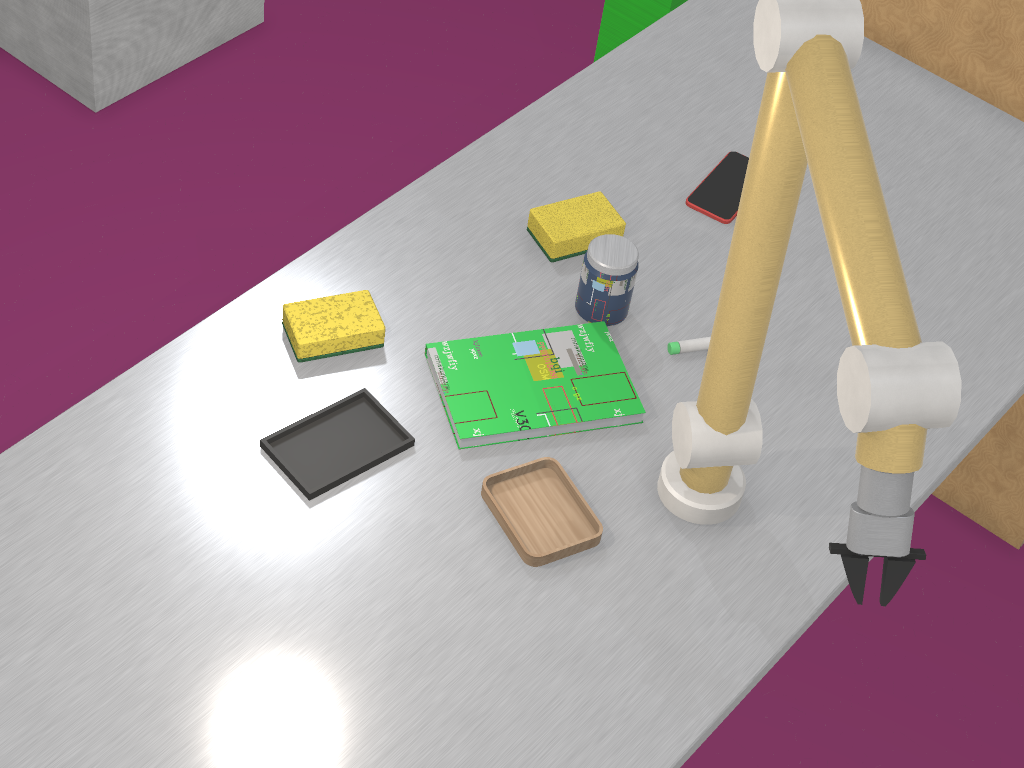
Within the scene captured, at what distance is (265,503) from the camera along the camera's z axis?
204.9 centimetres

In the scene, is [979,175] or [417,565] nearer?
[417,565]

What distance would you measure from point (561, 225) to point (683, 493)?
1.539 ft

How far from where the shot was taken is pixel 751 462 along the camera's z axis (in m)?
2.052

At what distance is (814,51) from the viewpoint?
1.687 metres

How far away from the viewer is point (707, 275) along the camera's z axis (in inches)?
94.79

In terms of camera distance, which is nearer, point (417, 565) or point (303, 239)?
point (417, 565)

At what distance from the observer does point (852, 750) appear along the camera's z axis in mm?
2864

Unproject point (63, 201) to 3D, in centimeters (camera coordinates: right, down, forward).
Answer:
(-88.3, -35.9, 353.2)

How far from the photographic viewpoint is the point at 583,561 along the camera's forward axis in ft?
6.712

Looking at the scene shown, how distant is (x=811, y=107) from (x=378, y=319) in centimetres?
73.3

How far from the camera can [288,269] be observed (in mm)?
2320

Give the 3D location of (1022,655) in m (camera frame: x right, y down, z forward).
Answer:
(0.864, 0.459, 3.036)

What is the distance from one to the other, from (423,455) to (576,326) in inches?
11.40

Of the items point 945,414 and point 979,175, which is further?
point 979,175

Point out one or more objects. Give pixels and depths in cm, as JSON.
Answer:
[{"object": "jar", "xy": [607, 280], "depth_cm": 225.0}, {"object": "phone", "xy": [721, 189], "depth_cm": 252.4}]

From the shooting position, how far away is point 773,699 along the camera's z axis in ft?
9.560

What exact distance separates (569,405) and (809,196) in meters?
0.585
